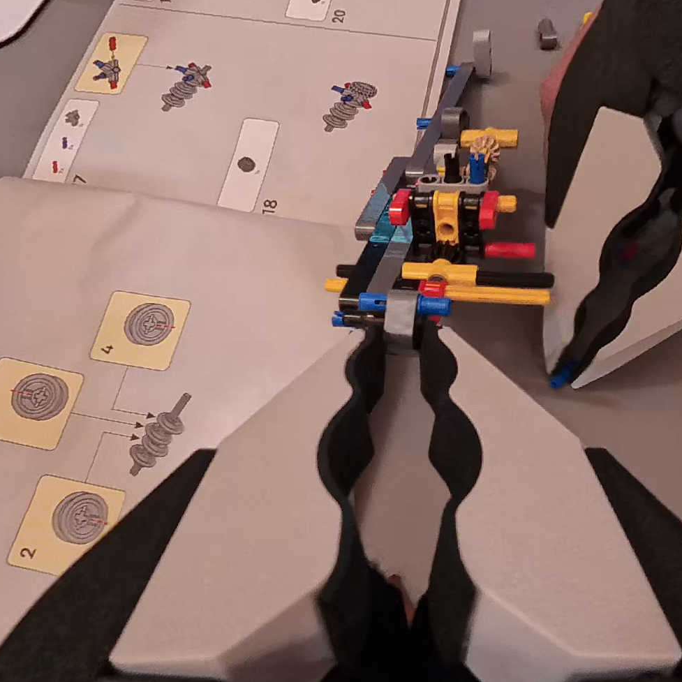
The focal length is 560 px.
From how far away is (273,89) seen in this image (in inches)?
12.33

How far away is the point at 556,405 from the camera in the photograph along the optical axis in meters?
0.223

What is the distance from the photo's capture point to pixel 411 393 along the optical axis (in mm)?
234

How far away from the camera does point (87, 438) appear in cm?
23.5

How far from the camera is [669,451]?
8.22 inches

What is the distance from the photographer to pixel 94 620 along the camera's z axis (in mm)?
69

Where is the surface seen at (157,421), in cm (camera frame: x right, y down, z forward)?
(-7.1, 3.5, 23.2)

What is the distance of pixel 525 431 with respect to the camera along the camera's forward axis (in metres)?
0.096

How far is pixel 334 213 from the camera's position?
27.3 centimetres

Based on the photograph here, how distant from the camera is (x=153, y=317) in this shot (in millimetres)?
252
